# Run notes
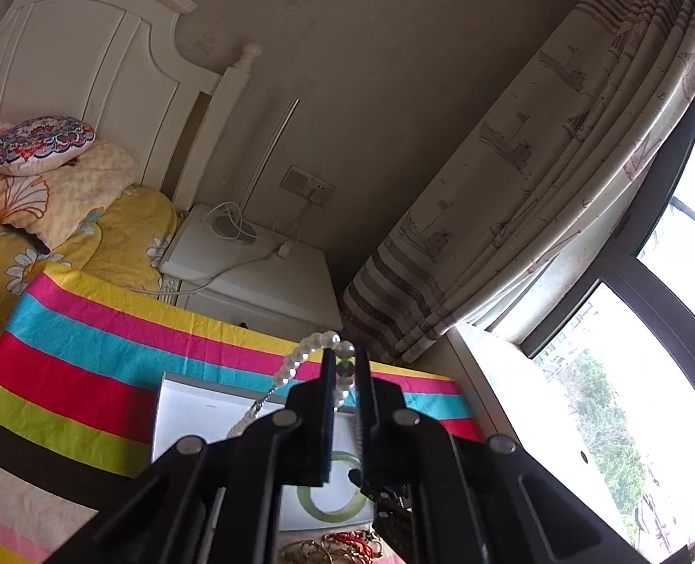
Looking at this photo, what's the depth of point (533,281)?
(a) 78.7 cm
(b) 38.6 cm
a
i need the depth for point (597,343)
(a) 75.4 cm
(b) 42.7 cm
a
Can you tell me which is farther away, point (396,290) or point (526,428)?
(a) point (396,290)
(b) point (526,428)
a
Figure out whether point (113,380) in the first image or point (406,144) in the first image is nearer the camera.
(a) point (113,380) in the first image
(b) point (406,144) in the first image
a
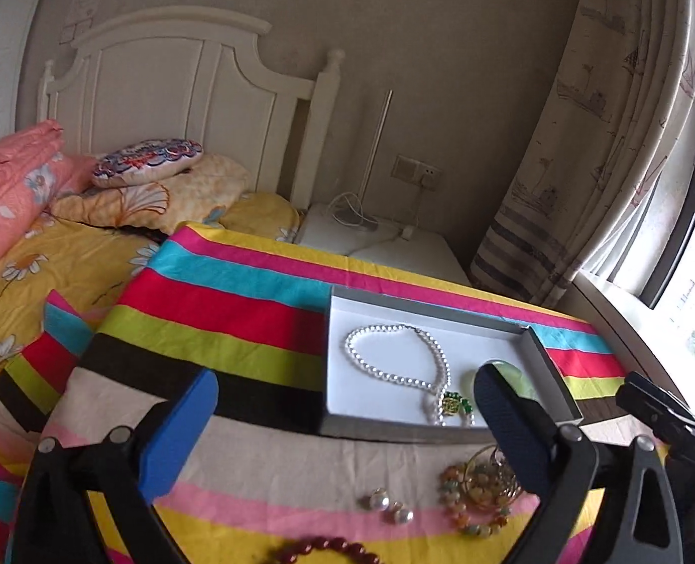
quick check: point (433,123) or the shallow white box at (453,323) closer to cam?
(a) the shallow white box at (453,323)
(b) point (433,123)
a
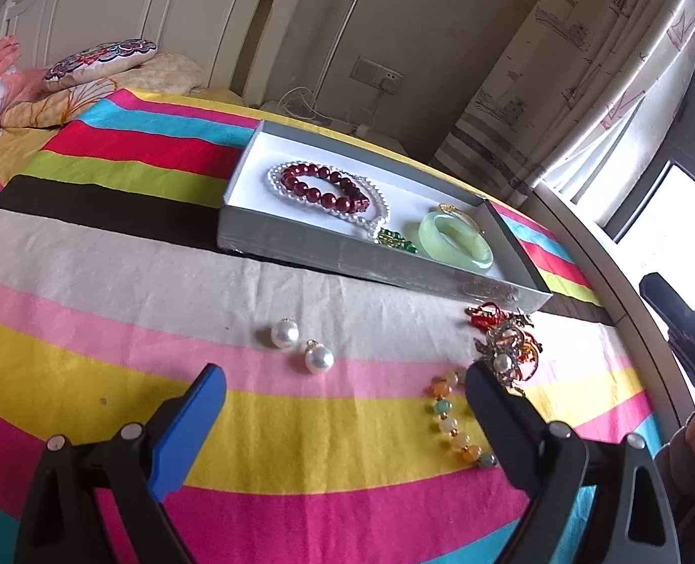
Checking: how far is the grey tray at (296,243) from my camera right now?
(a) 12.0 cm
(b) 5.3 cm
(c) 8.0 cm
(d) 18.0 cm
d
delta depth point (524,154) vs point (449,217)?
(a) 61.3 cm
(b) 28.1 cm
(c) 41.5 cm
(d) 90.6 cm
c
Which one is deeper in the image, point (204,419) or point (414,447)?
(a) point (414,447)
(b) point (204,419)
a
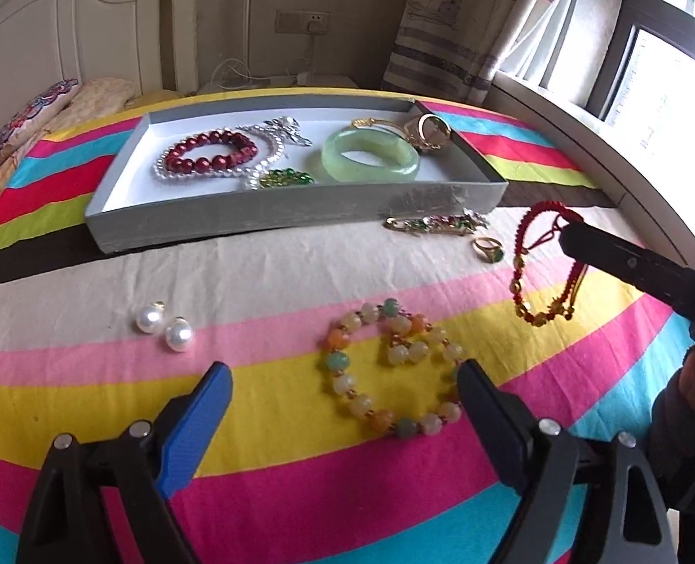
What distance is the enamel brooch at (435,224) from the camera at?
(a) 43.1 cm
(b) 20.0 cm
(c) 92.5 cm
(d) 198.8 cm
b
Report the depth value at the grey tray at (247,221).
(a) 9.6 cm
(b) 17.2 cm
b
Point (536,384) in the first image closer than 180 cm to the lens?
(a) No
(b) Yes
b
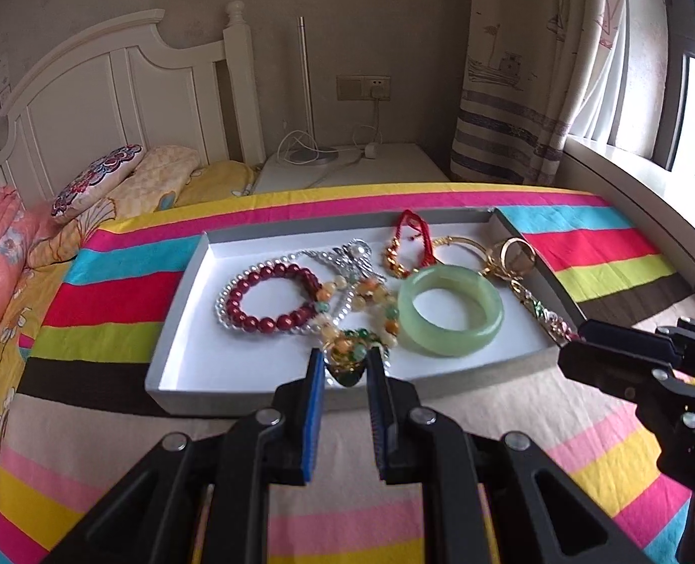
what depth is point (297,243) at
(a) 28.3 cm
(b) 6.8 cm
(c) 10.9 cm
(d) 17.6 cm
a
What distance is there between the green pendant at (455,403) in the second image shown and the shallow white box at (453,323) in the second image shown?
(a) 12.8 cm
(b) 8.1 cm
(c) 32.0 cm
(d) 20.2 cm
a
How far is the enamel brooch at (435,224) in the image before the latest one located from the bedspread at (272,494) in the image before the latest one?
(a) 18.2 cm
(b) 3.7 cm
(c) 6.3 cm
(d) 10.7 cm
a
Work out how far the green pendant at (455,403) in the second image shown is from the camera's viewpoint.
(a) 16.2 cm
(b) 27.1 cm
b
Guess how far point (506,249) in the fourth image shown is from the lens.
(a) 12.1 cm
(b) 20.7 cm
b
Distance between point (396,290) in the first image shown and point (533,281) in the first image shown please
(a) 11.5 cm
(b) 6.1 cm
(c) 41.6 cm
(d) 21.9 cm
c
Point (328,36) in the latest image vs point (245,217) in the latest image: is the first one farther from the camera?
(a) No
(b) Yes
b
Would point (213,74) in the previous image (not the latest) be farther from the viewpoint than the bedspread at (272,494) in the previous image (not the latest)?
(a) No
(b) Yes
b
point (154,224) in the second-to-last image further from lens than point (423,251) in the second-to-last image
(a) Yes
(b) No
b
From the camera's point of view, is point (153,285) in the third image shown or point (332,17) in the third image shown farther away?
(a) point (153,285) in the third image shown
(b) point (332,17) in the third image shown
b
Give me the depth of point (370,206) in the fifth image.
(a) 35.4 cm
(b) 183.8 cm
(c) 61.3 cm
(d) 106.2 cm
a
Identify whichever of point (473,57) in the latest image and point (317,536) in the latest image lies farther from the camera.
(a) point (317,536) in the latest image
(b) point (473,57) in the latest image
b
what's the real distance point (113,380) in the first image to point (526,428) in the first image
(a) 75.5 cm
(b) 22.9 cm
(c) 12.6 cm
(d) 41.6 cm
a
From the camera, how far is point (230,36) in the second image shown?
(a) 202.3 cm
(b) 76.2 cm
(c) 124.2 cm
b
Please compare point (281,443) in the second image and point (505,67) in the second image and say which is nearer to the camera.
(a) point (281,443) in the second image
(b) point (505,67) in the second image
a
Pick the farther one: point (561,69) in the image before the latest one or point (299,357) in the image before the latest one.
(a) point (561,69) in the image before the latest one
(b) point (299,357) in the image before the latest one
a
